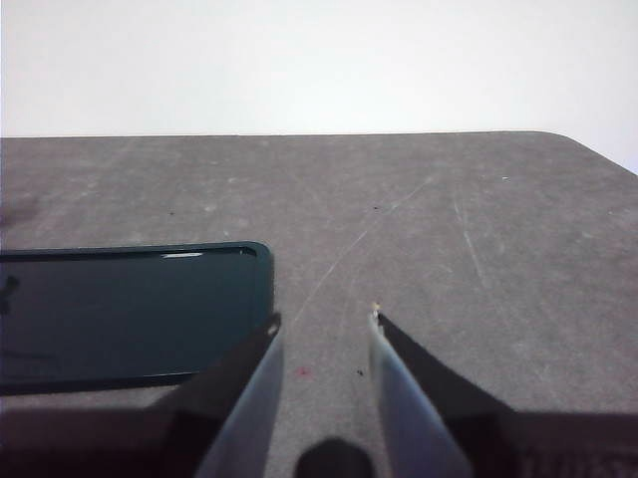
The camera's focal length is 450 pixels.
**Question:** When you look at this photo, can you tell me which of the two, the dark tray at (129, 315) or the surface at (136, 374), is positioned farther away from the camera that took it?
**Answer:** The dark tray at (129, 315) is deeper.

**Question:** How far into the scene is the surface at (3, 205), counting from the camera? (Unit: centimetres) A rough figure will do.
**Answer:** The depth is 49 cm.

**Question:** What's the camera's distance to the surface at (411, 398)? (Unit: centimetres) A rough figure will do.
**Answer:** About 9 cm from the camera.

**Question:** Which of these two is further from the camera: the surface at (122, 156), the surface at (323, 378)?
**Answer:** The surface at (122, 156).

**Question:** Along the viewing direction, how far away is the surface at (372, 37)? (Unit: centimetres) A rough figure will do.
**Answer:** Maybe 67 cm.

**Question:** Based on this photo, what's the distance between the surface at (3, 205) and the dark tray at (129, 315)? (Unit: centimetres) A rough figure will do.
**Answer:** approx 28 cm

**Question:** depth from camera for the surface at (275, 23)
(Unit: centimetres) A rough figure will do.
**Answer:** Approximately 64 cm.

